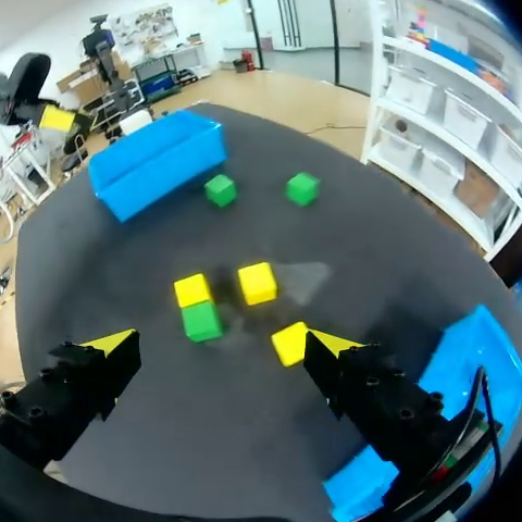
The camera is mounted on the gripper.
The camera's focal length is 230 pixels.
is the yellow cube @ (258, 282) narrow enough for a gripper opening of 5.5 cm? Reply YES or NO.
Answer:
YES.
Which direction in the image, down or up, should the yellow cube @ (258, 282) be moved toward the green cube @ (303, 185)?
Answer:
up
